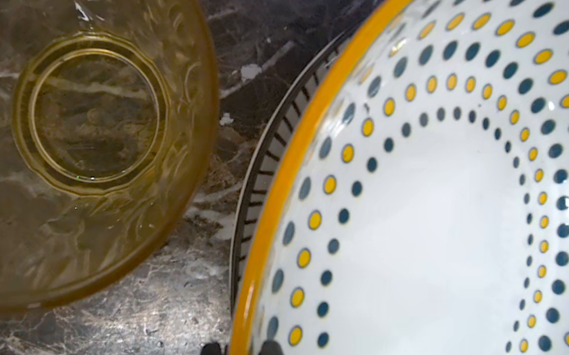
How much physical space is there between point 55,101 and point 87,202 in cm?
4.1

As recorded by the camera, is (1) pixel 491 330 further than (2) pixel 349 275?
Yes

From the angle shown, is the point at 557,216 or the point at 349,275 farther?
the point at 557,216

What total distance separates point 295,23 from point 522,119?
4.05 inches

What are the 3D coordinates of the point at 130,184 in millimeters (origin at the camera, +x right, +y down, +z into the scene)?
(-65, 3, 158)

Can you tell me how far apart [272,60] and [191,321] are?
0.12 m

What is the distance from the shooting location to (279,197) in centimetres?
7.9

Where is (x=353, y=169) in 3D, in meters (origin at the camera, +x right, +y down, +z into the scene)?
(0.022, -0.003, 0.134)

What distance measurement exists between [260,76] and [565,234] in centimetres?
14.7

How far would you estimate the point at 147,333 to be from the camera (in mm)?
171

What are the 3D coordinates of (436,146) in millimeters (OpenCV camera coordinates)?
(58, -12, 161)

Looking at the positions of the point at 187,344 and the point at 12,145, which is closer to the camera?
the point at 12,145

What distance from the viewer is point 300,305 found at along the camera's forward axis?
0.416ft

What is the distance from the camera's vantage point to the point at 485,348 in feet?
0.63

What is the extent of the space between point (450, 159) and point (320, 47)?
2.82 inches

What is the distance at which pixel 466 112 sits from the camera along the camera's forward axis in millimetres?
164

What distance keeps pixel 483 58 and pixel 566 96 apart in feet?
0.14

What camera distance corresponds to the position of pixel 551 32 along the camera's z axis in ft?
0.49

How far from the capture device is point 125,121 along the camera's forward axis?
0.517ft

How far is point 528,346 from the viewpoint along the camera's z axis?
0.627 ft

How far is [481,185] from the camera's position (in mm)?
178
